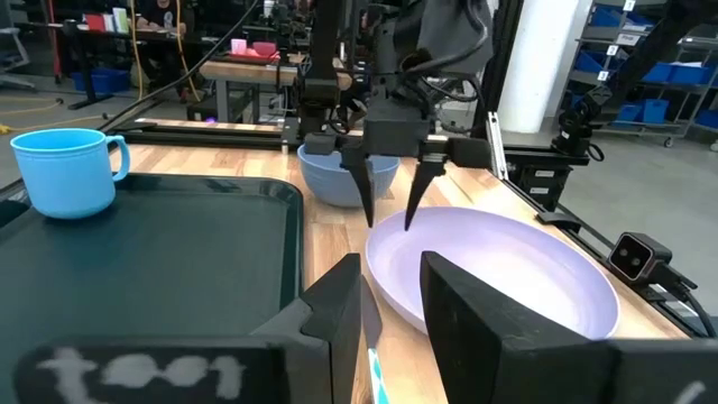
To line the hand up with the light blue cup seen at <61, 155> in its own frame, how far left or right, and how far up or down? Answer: 33.6 cm to the left, then 2.6 cm down
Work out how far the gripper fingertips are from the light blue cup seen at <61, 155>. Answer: 44.2 cm
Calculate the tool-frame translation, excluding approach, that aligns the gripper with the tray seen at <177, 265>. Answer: 20.2 cm to the left, then 13.1 cm down
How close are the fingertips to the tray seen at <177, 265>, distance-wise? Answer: 33.5 cm
